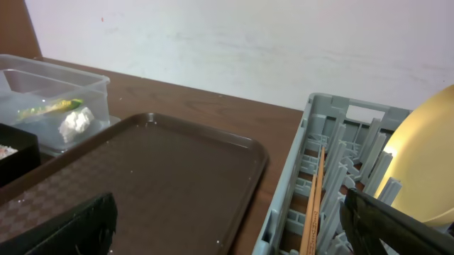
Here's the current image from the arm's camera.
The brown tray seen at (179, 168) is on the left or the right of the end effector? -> It's left for the brown tray seen at (179, 168).
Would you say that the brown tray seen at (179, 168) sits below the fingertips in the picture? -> No.
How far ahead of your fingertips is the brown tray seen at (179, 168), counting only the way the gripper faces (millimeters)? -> 236 mm.
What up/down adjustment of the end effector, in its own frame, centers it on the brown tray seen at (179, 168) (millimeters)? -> Move the gripper 145 mm down.
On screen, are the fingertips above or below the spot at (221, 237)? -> In the shot, the fingertips are above the spot at (221, 237).
